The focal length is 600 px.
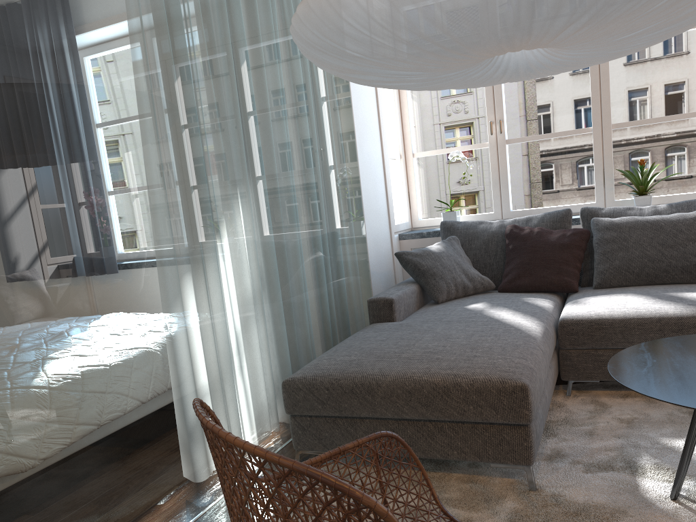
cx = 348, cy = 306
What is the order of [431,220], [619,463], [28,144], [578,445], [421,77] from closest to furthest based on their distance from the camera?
[28,144] → [421,77] → [619,463] → [578,445] → [431,220]

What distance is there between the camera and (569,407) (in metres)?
2.80

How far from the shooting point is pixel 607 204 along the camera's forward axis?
13.4 feet

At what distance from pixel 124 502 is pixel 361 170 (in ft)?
8.24

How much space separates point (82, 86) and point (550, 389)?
2091 millimetres

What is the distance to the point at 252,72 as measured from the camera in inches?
104

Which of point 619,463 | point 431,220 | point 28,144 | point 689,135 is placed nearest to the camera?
point 28,144

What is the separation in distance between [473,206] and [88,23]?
61.0 m

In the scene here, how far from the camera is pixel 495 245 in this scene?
3739 millimetres

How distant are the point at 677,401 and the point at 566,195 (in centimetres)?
5938

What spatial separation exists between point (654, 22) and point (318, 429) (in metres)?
1.76

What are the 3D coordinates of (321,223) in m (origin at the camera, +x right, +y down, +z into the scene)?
(-0.14, -0.44, 3.22)

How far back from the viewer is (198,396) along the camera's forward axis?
2.23m

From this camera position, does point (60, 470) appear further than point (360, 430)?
No

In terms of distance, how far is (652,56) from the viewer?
50.3m

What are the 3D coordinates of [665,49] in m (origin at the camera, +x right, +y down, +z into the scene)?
(26.16, -21.20, 49.59)

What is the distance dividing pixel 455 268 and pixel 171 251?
76.1 inches

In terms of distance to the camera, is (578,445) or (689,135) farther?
(689,135)

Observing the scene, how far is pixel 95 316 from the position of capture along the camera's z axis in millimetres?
1799

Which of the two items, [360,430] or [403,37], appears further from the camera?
[360,430]

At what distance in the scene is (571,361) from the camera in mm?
2893

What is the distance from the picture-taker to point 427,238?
4295 mm

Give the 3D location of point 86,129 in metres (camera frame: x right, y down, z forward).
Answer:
(-0.78, -0.53, 1.79)
